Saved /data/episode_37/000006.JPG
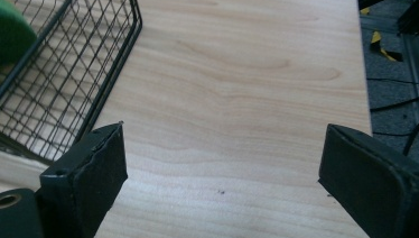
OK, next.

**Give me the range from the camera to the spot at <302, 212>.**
15.3 centimeters

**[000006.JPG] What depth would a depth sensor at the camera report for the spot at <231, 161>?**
16.6 centimeters

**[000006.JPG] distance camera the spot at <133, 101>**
18.5 centimeters

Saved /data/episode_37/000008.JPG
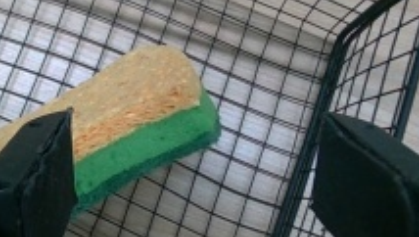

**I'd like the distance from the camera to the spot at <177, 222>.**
20.0 centimeters

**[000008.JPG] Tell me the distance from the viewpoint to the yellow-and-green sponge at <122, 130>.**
13.4 centimeters

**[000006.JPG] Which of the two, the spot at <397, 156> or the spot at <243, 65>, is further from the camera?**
The spot at <243, 65>

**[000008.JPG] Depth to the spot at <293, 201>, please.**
20.4 centimeters

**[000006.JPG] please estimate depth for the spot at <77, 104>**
18.2 centimeters

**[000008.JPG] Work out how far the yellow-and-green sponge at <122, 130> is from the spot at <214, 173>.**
7.9 centimeters

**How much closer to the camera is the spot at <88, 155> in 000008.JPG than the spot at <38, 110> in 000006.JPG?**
4.4 centimeters

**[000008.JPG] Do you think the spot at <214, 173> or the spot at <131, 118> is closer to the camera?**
The spot at <131, 118>

